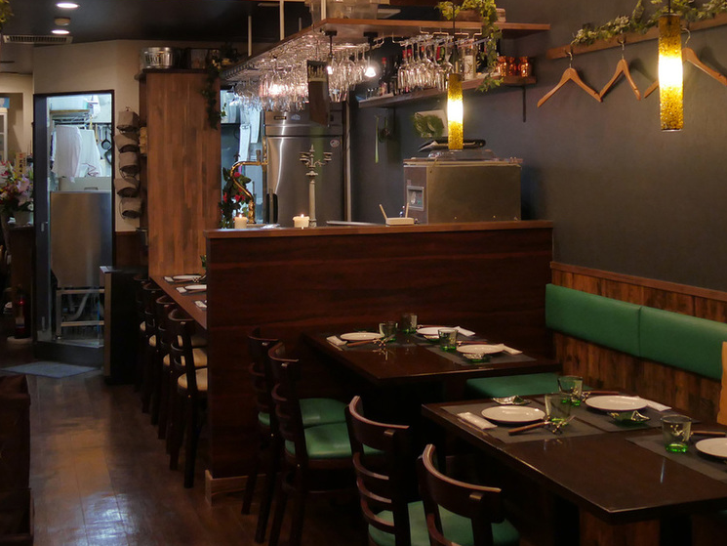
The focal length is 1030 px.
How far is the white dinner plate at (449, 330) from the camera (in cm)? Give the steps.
Endpoints: (416, 332), (475, 332)
Actual span ≈ 26.2 cm
Span in the image = 475 − 416 = 59 px
Distance from the camera = focal length × actual span ÷ span in the image = 1030 × 26.2 ÷ 59 = 457.4 cm
